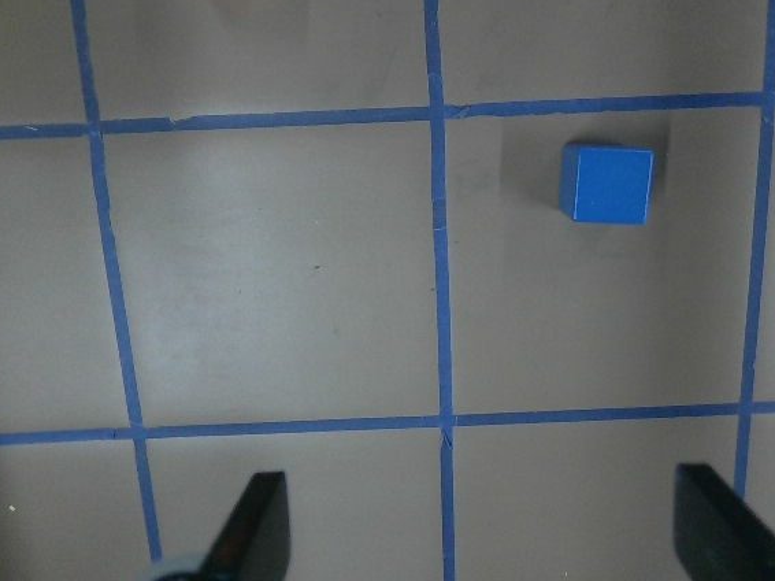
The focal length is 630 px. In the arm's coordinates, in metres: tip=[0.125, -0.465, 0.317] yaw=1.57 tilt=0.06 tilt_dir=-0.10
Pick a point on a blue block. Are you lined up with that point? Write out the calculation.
Blue block: at (605, 180)
Spot straight below the gripper: (449, 264)
Offset right in the image: about 0.102 m
Offset up in the image: about 0.064 m
Image right, in the arm's axes = (cos(yaw), sin(yaw)) = (cos(1.57), sin(1.57)) = (0.001, 1.000)
Image up, in the arm's axes = (-sin(yaw), cos(yaw)) = (-1.000, 0.001)
Move = offset right * image right + offset up * image up = 0.102 * (0.001, 1.000) + 0.064 * (-1.000, 0.001) = (-0.064, 0.102) m
Goal = tip + move = (0.125, -0.465) + (-0.064, 0.102) = (0.061, -0.363) m
Length of the move = sqrt((-0.064)^2 + 0.102^2) = 0.120 m
Lined up (within 0.02 m)? 0.120 >= 0.02, so no
